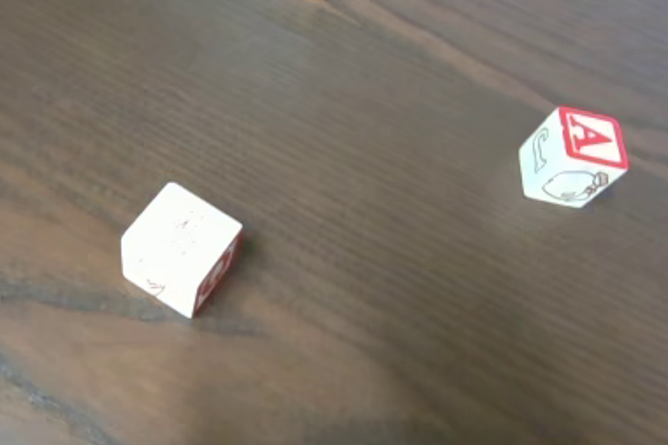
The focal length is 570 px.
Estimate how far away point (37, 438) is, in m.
0.182
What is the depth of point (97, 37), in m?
0.259
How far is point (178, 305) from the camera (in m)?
0.203
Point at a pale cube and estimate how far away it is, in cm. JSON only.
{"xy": [575, 155], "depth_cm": 23.9}
